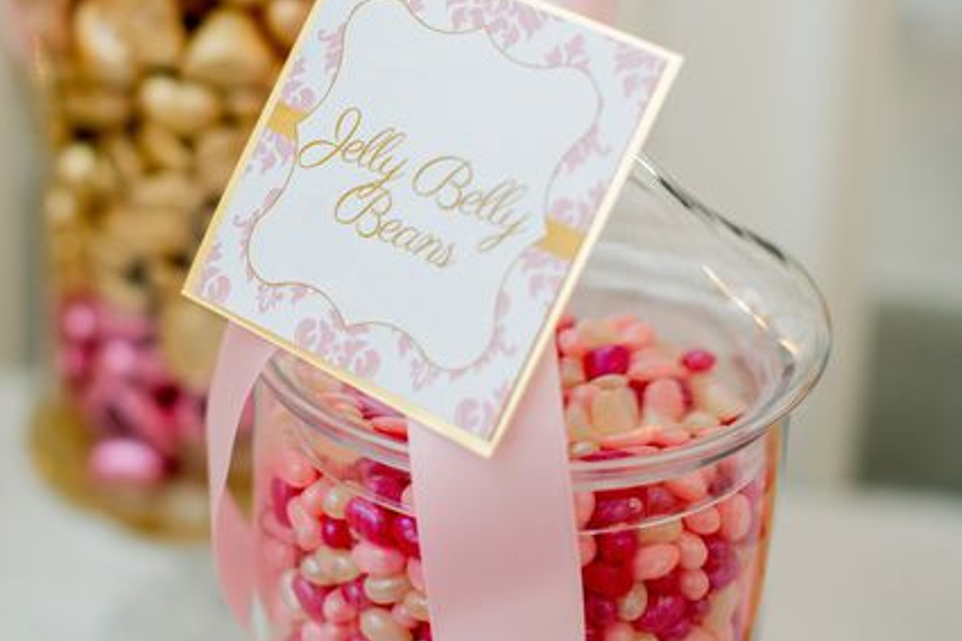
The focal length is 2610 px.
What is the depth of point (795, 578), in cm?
108.3
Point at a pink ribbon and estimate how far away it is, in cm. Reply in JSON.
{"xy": [503, 553], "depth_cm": 68.6}
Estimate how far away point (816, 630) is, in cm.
104.6
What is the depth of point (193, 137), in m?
0.933
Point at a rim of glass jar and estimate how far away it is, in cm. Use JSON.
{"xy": [634, 463], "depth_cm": 69.6}
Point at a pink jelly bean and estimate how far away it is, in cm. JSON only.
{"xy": [127, 463], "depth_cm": 99.2}
